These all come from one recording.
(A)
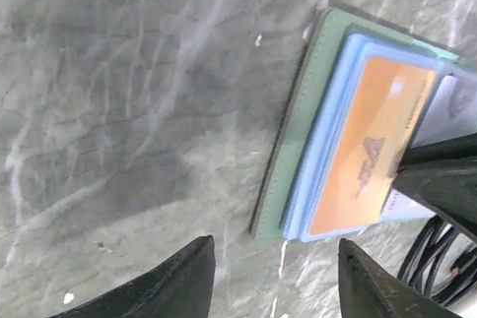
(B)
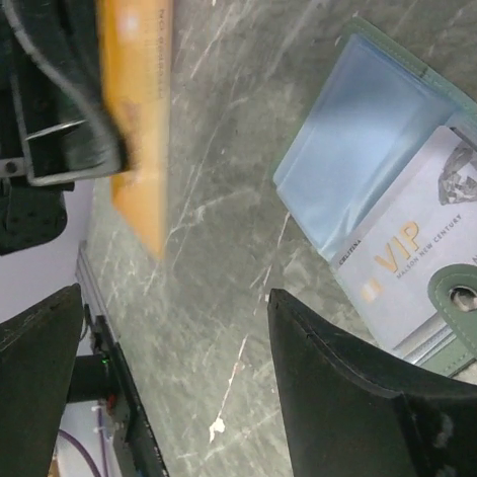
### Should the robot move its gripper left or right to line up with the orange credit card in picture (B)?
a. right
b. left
b. left

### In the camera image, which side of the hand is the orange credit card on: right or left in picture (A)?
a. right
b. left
a. right

